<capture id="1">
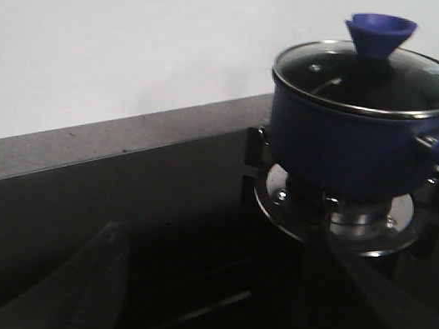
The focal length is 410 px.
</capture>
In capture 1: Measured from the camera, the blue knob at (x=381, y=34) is 0.319 m away.
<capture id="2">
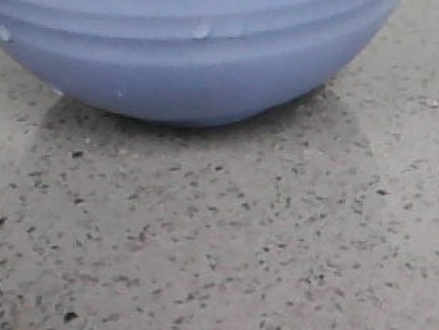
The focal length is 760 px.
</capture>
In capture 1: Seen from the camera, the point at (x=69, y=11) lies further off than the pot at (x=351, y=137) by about 0.152 m.
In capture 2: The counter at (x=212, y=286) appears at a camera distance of 0.179 m.
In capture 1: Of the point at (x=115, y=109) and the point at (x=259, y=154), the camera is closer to the point at (x=259, y=154).
